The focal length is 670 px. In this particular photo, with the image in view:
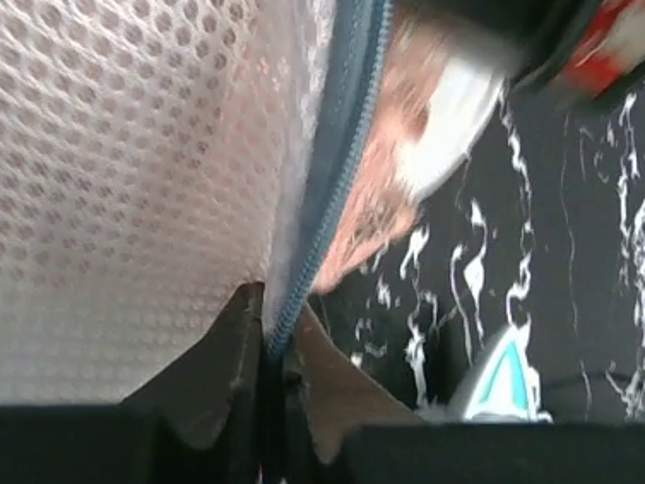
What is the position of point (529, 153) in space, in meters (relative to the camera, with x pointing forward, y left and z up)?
(0.330, -0.100, 0.044)

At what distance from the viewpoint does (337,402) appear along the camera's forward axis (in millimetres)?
85

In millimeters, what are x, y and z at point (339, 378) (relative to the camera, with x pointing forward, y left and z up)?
(94, -2, -19)

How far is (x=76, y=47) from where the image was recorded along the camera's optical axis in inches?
5.50

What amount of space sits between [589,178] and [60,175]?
1.003ft

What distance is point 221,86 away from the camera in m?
0.15

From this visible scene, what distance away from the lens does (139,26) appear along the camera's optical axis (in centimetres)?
14.4

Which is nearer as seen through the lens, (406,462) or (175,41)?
(406,462)

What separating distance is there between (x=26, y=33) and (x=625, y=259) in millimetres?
386

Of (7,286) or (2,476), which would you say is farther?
(7,286)

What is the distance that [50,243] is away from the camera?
0.518 feet

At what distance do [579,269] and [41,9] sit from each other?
330 millimetres

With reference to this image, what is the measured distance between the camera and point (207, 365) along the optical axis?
97 mm

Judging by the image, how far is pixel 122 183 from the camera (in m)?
0.16

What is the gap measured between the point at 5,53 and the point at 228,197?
60 mm

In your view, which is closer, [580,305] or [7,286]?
[7,286]

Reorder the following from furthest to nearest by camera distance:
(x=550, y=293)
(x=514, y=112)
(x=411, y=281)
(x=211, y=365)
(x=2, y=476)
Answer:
(x=550, y=293) > (x=514, y=112) > (x=411, y=281) > (x=211, y=365) > (x=2, y=476)

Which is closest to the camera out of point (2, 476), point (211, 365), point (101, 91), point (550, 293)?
point (2, 476)

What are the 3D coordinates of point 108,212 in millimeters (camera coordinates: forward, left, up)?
(162, 53, 7)

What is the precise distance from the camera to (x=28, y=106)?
0.14 meters

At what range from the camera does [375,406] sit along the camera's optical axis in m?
0.09

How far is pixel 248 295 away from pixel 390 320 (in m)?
0.15

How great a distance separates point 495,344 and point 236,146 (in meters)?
0.18
